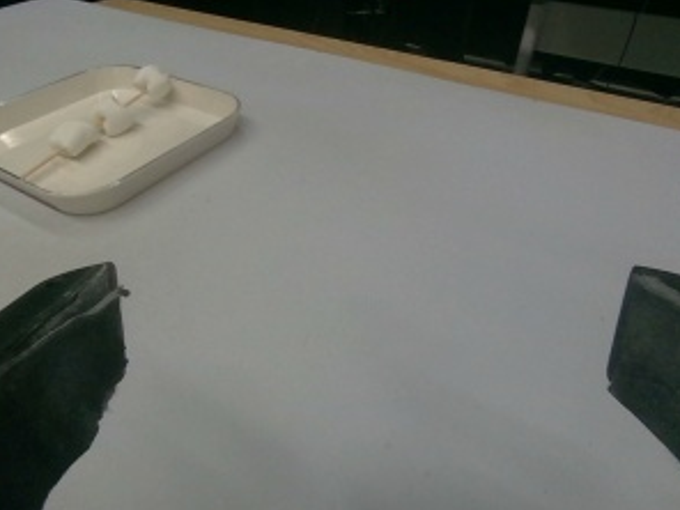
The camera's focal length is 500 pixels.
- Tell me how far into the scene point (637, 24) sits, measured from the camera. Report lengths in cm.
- 139.8 centimeters.
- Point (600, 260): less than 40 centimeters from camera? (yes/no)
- Yes.
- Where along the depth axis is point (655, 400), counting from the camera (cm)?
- 8.0 centimeters.
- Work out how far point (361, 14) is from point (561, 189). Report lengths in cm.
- 166.2 centimeters.
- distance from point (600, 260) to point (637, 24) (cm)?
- 147.4 centimeters.
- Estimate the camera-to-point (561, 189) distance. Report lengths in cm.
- 30.3 centimeters.
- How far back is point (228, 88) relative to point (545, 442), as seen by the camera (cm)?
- 22.6 centimeters.
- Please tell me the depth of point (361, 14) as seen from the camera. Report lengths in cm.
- 175.6 centimeters.
